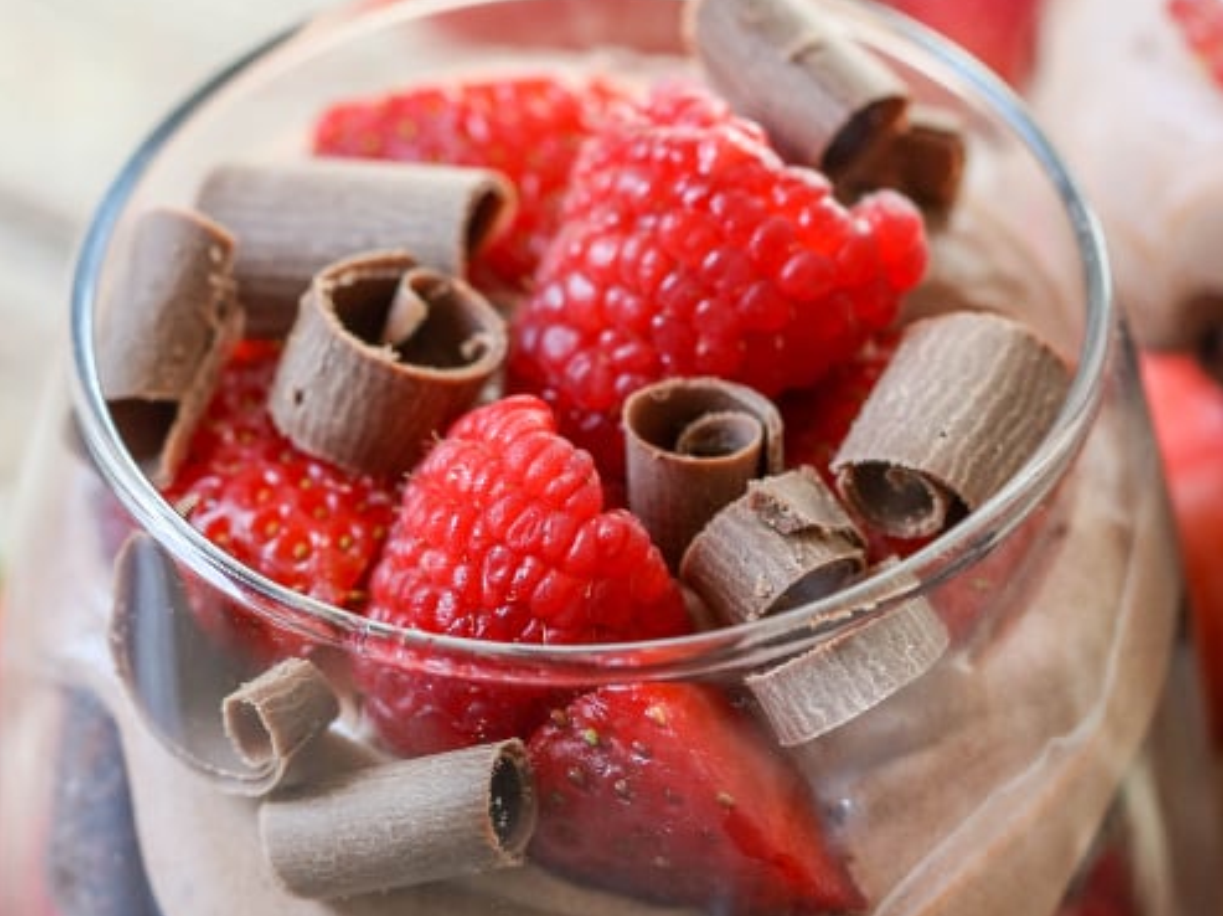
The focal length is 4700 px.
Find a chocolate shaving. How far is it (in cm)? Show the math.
Pixel: (346, 222)
Endpoints: (231, 234), (512, 197)
Span in pixels = sqrt((512 - 231)^2 + (234 - 197)^2) = 283 px
Actual span ≈ 1.7 cm
Depth = focal length * actual span / span in pixels = 4700 * 1.7 / 283 = 28.2 cm
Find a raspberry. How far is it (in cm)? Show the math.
Pixel: (703, 269)
Endpoints: (514, 323), (916, 209)
Span in pixels = sqrt((916 - 514)^2 + (323 - 209)^2) = 418 px
Actual span ≈ 2.4 cm
Depth = focal length * actual span / span in pixels = 4700 * 2.4 / 418 = 27.0 cm
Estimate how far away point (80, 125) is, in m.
0.432
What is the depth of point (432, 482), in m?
0.261
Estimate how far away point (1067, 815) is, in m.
0.272
